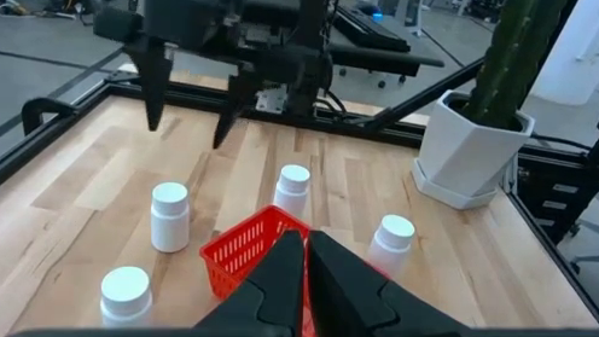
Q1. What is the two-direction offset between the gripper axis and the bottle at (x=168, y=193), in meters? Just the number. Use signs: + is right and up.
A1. -0.117, -0.098

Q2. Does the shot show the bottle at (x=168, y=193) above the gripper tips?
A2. yes

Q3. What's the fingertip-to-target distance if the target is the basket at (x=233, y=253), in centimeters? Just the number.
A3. 30.2

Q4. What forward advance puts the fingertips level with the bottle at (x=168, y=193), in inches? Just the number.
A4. 11.0

